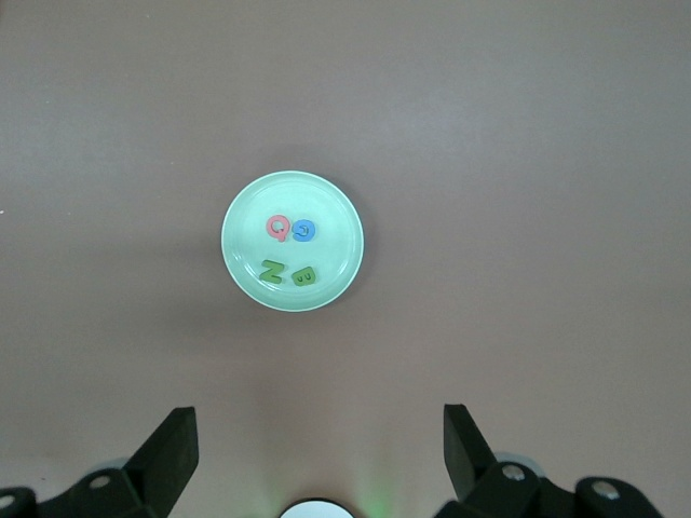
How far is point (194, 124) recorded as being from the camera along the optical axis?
0.576 meters

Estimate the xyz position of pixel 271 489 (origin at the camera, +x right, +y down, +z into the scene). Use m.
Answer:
(-0.127, 0.380, 0.688)

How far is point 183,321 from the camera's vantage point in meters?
0.633

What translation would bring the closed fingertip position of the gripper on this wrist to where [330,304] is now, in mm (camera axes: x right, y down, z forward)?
(-15, 6, 459)

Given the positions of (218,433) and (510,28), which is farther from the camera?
(218,433)

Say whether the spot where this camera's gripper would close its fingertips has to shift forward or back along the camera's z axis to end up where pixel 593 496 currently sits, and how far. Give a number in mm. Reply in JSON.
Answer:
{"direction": "back", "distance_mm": 71}

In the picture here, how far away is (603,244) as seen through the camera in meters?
0.596

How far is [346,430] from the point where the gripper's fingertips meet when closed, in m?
0.542

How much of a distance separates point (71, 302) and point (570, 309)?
75.1 centimetres

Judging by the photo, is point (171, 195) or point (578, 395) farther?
point (578, 395)

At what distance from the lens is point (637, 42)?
0.543 m

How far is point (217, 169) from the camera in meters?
0.587

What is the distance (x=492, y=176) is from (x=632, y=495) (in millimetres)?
535

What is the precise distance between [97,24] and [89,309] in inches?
15.87

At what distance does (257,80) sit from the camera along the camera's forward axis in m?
0.563

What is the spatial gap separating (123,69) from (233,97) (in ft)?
0.506

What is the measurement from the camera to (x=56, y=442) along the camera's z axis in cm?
68.1

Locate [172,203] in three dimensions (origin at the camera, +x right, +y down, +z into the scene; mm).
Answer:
(-252, -82, 598)

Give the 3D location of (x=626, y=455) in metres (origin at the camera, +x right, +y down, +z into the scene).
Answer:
(0.446, 0.313, 0.662)

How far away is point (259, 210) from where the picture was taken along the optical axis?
23.41 inches

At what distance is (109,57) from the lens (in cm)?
56.1

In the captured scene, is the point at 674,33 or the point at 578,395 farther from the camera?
the point at 578,395

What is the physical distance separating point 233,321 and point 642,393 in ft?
2.097

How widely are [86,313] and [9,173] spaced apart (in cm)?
22.8

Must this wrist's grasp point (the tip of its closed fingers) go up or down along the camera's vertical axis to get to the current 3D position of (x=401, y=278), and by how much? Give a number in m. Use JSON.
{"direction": "up", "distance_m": 0.033}
